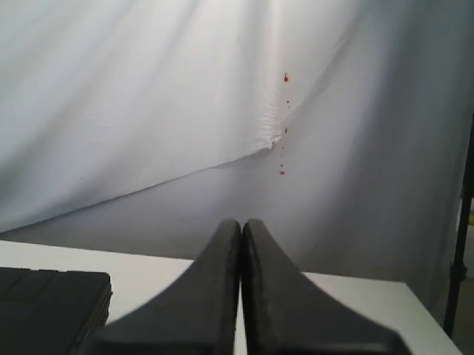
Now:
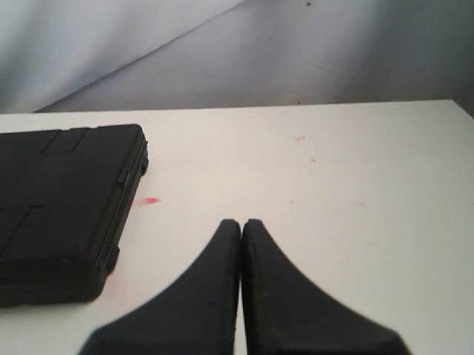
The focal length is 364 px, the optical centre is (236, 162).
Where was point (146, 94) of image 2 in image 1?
[119, 229]
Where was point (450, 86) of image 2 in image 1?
[406, 263]
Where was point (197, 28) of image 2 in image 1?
[181, 178]
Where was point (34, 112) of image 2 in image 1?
[1, 232]
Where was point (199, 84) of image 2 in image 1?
[174, 227]
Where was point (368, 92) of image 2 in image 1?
[332, 257]
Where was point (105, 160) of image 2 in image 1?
[66, 313]
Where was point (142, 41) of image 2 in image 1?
[128, 182]
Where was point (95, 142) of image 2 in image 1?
[61, 290]
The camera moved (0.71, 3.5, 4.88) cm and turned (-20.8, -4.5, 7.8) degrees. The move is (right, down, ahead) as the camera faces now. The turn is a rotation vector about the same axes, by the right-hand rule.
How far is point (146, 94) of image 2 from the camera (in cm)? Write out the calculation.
Same point in image 1: (119, 229)
Lens distortion: small
Corrected for the turn = (119, 229) rotated by (20.8, 4.5, -7.8) degrees = (152, 109)
Disparity in y = 109 − 94 = 15 px
Pixels from centre = 109 − 162 = -53 px
Depth = (focal length × move down − pixels from centre × move ahead) ÷ disparity = (364 × 3.5 − (-53) × 4.88) ÷ 15 = (1274 − (-258.64)) ÷ 15 = 1532.64 ÷ 15 = 102.2 cm
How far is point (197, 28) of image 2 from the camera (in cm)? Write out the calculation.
Same point in image 1: (181, 178)
Lens distortion: small
Corrected for the turn = (181, 178) rotated by (20.8, 4.5, -7.8) degrees = (202, 48)
Disparity in y = 48 − 28 = 20 px
Pixels from centre = 48 − 162 = -114 px
Depth = (focal length × move down − pixels from centre × move ahead) ÷ disparity = (364 × 3.5 − (-114) × 4.88) ÷ 20 = (1274 − (-556.32)) ÷ 20 = 1830.32 ÷ 20 = 91.5 cm
